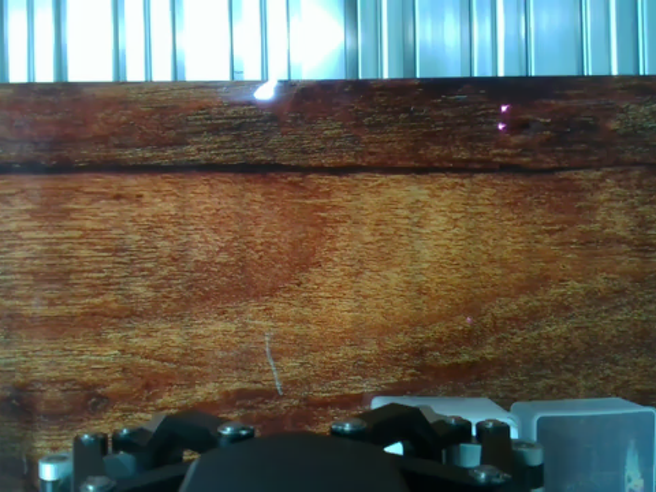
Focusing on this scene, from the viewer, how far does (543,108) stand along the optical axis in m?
0.437

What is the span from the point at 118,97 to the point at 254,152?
0.330ft

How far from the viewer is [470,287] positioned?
43.4 centimetres

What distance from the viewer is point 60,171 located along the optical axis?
0.416m

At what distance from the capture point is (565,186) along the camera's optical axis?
438 millimetres

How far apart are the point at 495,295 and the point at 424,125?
12.9 cm

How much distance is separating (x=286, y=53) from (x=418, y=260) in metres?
0.171

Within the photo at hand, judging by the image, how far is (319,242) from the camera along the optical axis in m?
0.428

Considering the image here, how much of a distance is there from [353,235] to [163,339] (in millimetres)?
149

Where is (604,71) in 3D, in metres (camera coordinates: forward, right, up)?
(0.441, 0.193, 0.122)

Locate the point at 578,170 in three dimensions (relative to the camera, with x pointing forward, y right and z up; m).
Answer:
(0.438, 0.174, 0.053)

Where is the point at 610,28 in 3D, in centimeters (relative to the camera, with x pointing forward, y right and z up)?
(44.1, 19.7, 15.3)

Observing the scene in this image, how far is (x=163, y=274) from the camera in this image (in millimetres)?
421

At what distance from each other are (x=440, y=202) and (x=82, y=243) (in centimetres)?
24.8

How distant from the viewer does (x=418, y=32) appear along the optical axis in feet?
1.423

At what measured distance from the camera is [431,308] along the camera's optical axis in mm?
432

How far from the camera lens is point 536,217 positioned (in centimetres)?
43.7

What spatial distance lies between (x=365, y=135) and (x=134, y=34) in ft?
0.571
